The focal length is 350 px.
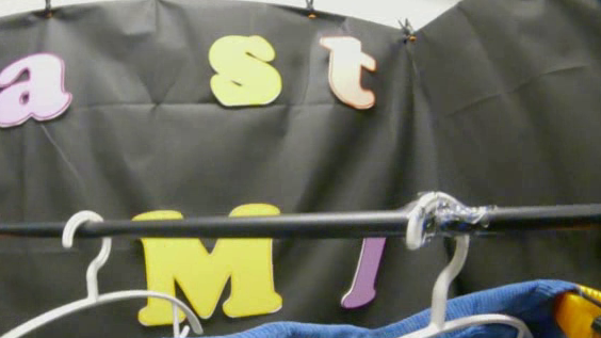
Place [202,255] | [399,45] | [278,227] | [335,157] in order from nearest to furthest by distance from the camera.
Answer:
[278,227] < [202,255] < [335,157] < [399,45]

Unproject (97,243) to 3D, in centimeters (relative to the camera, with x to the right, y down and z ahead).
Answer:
(-38.6, 15.8, 55.3)

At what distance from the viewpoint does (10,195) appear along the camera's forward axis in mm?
496

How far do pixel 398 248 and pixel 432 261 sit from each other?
0.147 meters

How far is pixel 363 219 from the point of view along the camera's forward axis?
0.194m

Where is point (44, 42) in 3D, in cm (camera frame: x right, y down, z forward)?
(-52.7, -36.8, 56.6)

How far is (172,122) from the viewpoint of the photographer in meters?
0.676

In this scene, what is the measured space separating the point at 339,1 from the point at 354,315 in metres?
1.046

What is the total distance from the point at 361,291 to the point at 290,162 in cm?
39.0

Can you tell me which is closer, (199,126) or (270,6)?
(199,126)

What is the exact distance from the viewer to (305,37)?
0.885 metres

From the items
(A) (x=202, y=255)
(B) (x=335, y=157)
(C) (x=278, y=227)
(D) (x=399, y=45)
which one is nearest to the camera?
(C) (x=278, y=227)

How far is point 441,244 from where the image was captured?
3.074 feet

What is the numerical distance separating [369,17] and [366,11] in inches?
1.27

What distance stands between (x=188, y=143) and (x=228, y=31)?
0.355 metres

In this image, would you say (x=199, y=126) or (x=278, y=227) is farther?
(x=199, y=126)

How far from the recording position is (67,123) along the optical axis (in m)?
0.576

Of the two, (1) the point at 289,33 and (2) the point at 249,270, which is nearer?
(2) the point at 249,270

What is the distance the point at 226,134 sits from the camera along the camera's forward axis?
71.8cm

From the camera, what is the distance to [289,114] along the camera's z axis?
80.3 cm

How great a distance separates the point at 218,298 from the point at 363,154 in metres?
0.526

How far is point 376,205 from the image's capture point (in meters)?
0.845

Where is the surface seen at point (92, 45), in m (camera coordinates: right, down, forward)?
(-0.427, -0.344, 0.623)
